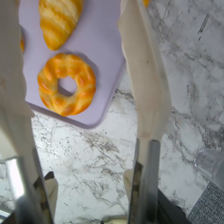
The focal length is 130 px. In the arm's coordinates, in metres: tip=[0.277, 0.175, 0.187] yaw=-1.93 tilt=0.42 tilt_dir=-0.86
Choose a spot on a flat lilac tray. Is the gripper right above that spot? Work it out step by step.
Flat lilac tray: at (98, 35)
Where the gripper would land: (79, 126)
Error right in the picture ≈ 0.039 m
Error up in the picture ≈ 0.166 m
Picture right, in the arm's axes = (cos(yaw), sin(yaw)) = (cos(-1.93), sin(-1.93)) = (-0.352, -0.936)
Picture up, in the arm's axes = (-sin(yaw), cos(yaw)) = (0.936, -0.352)
Move = error right · picture right + error up · picture up = 0.039 · (-0.352, -0.936) + 0.166 · (0.936, -0.352) = (0.142, -0.095) m
Target = tip + move = (0.277, 0.175) + (0.142, -0.095) = (0.419, 0.080) m
Length of the move = √(0.142² + (-0.095)²) = 0.171 m
Lined up (within 0.02 m)? 0.171 ≥ 0.02, so no
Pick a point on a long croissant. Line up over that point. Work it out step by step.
Long croissant: at (59, 21)
Where the gripper would land: (79, 126)
Error right in the picture ≈ -0.030 m
Error up in the picture ≈ 0.166 m
Picture right, in the arm's axes = (cos(yaw), sin(yaw)) = (cos(-1.93), sin(-1.93)) = (-0.352, -0.936)
Picture up, in the arm's axes = (-sin(yaw), cos(yaw)) = (0.936, -0.352)
Move = error right · picture right + error up · picture up = -0.030 · (-0.352, -0.936) + 0.166 · (0.936, -0.352) = (0.166, -0.030) m
Target = tip + move = (0.277, 0.175) + (0.166, -0.030) = (0.443, 0.145) m
Length of the move = √(0.166² + (-0.030)²) = 0.169 m
Lined up to begin with (within 0.02 m)? 0.169 ≥ 0.02, so no
